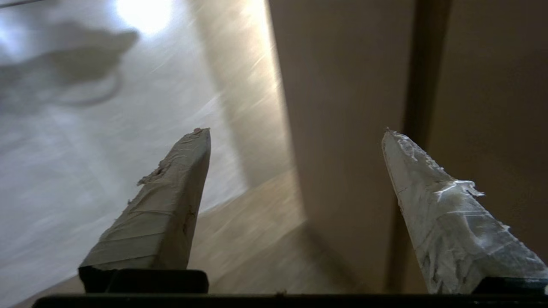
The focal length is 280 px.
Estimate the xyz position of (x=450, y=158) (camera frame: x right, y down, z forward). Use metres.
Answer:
(0.146, 0.003, 0.230)

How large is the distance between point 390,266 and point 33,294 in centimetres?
76.0

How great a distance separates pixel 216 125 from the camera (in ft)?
2.19

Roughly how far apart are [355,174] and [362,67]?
0.429ft

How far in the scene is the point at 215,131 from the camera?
67.9cm

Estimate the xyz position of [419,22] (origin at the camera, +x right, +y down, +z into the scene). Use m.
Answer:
(0.109, -0.100, 0.208)

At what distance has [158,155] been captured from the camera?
619 millimetres

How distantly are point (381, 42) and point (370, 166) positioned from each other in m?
0.13

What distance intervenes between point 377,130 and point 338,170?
102 mm

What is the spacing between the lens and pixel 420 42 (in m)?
0.21

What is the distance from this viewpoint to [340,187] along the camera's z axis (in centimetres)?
39.1

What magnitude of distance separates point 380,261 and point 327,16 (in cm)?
31.9

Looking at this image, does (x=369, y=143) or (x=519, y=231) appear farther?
(x=369, y=143)

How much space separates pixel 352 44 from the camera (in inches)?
10.70

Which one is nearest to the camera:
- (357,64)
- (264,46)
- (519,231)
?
(519,231)

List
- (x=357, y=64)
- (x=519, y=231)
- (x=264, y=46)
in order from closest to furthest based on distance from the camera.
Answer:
(x=519, y=231), (x=357, y=64), (x=264, y=46)

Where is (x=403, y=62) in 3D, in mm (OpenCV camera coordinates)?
(108, -78, 233)

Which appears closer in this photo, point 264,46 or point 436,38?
point 436,38

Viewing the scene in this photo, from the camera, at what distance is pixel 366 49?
261 millimetres

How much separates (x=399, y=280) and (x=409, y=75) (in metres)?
0.27

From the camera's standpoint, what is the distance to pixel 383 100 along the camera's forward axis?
266mm

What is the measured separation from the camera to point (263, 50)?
0.64 m

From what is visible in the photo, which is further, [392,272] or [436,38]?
[392,272]
